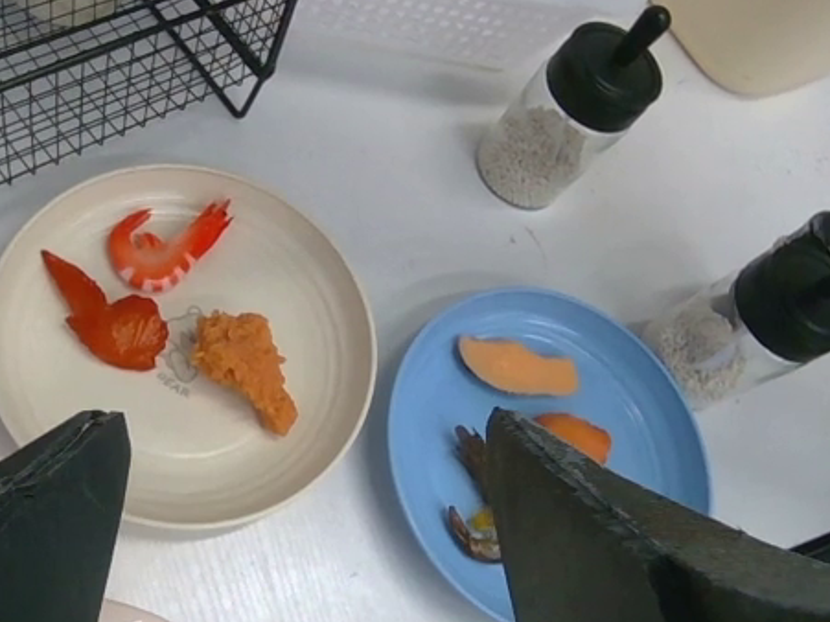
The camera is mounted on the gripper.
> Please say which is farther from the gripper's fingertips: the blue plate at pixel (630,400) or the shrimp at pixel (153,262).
The blue plate.
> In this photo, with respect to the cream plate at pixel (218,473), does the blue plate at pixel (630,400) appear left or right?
Right.
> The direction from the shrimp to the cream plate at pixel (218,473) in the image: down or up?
Down.
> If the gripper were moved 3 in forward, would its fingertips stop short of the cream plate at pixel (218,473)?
Yes.
